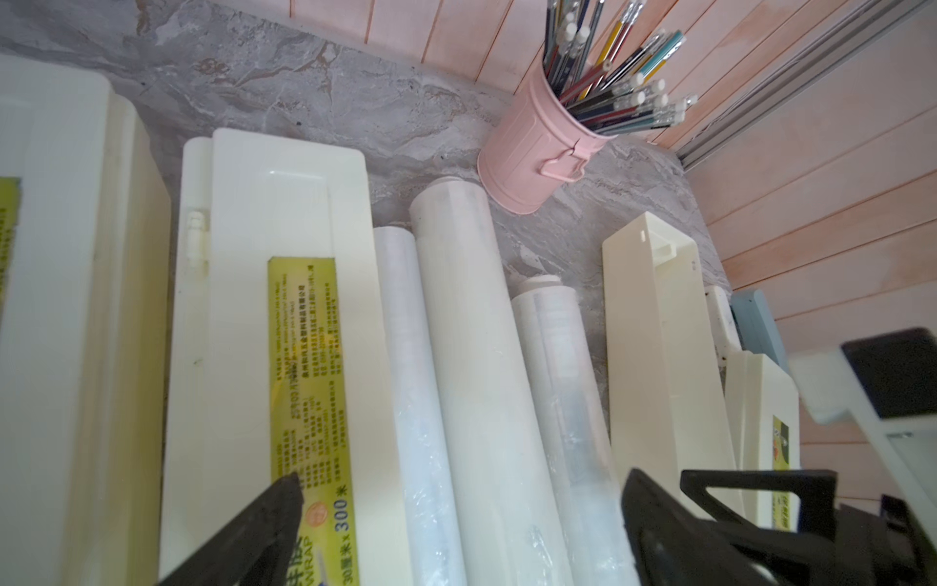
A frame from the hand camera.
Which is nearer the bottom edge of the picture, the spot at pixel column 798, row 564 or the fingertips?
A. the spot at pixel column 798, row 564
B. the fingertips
A

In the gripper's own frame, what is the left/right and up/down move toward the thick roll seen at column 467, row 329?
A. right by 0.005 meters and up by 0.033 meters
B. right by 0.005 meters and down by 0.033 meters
B

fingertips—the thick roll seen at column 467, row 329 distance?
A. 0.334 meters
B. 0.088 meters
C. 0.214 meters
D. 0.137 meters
D

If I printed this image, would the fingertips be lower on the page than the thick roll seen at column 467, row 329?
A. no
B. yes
B

